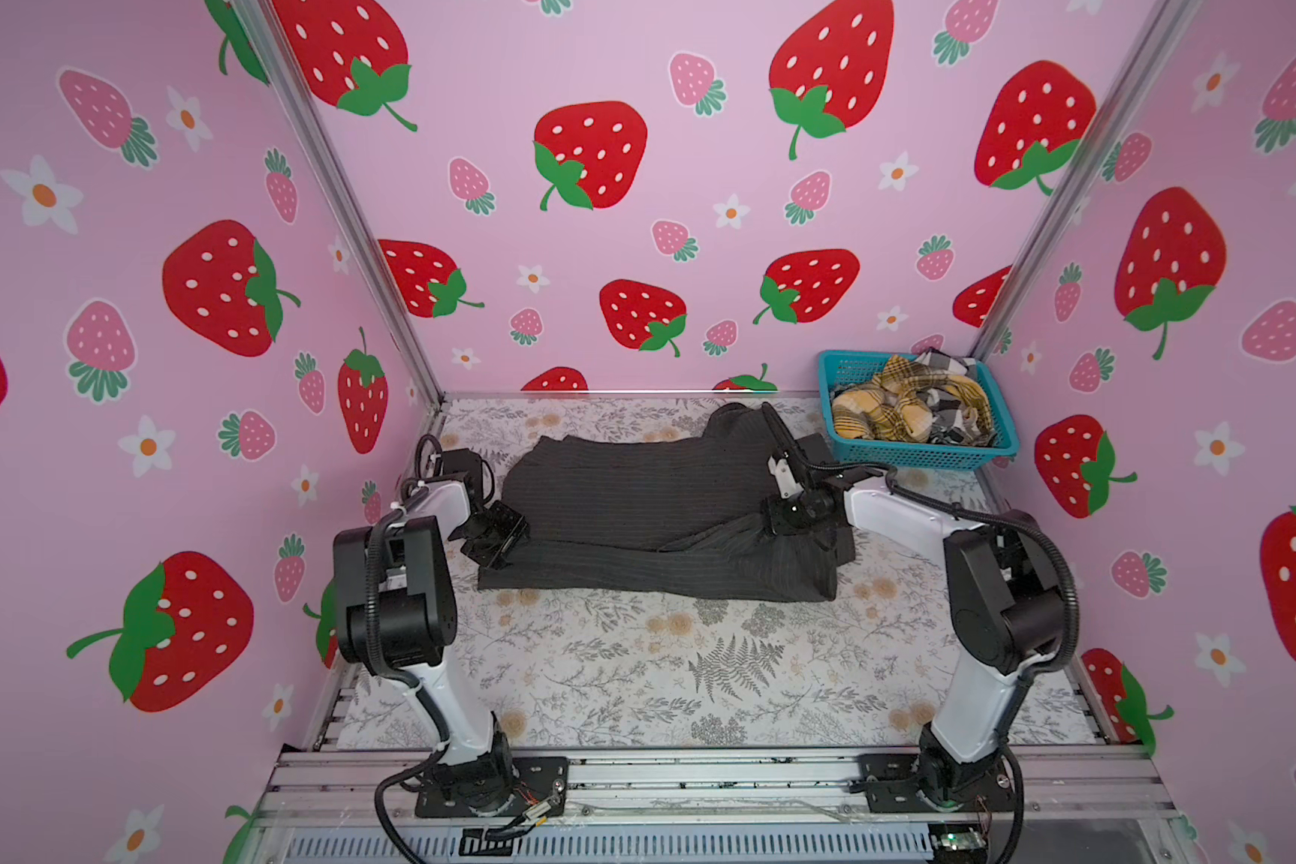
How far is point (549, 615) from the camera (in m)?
0.916
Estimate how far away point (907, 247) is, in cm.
100.8
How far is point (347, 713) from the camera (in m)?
0.819
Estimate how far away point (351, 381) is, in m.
0.955
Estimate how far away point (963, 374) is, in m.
1.120
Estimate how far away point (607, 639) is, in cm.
88.9
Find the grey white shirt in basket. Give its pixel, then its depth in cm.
(950, 422), 100.7 cm
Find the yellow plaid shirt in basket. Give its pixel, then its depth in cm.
(887, 407), 107.3 cm
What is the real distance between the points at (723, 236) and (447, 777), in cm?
90.9
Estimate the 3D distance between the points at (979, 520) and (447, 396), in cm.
110.1
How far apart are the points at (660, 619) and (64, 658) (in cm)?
68.3
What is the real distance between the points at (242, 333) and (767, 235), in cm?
81.4
